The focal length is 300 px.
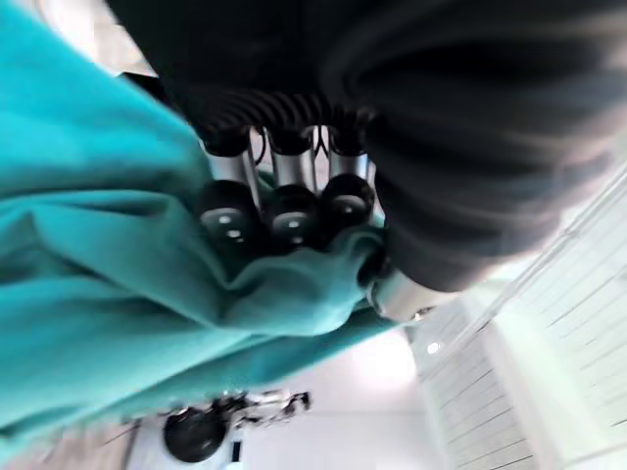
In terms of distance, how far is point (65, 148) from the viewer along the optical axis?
0.133m

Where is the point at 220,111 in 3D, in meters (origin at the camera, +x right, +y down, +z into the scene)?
(-0.027, -0.035, 0.079)

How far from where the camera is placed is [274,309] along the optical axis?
0.109m

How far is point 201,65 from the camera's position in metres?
0.065

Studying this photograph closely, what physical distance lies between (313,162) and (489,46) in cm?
7.8

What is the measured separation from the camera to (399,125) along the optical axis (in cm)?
6.1

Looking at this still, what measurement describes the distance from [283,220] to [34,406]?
116 mm

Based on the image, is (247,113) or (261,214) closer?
(247,113)

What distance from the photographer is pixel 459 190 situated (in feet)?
0.199

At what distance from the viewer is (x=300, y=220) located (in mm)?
109

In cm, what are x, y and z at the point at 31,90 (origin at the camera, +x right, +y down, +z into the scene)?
(-13.2, -7.0, 13.3)

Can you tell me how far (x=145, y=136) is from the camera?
14.6cm

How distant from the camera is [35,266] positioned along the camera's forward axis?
0.376ft

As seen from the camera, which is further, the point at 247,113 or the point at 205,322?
the point at 205,322

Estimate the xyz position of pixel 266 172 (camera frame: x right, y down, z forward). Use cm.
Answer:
(-2.7, -3.6, 14.8)

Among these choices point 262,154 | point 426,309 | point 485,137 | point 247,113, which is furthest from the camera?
point 262,154

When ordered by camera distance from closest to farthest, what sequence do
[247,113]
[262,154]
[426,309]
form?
[247,113] → [426,309] → [262,154]

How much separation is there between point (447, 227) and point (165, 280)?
0.101m

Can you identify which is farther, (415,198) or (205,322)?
(205,322)

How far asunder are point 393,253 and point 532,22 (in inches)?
2.52

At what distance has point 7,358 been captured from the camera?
0.103 m

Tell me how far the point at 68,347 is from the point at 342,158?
0.124m

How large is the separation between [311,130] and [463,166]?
6.2cm
